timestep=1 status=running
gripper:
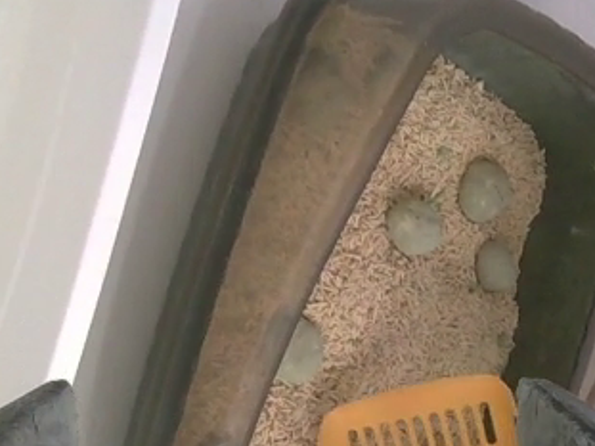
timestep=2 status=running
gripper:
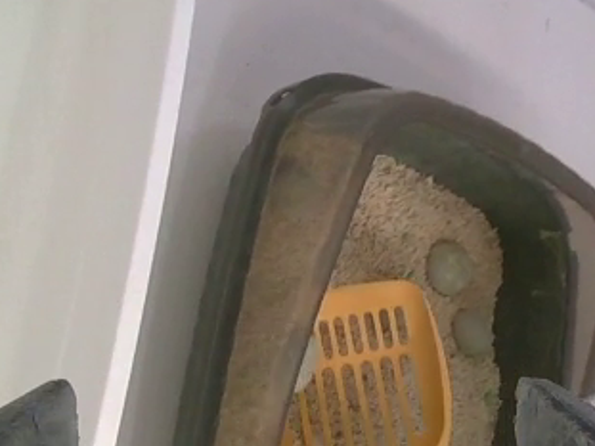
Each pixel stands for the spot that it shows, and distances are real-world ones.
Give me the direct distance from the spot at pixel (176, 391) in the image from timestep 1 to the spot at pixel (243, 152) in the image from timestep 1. ~9.6 cm.
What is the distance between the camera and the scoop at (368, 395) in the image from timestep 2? ~38.4 cm.
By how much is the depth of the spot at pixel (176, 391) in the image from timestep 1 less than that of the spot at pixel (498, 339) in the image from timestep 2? 22.8 cm.
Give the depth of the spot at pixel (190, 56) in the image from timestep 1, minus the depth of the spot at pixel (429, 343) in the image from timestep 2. -5.6 cm.
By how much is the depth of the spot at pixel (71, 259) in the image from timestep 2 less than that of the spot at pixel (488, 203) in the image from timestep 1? 9.9 cm.
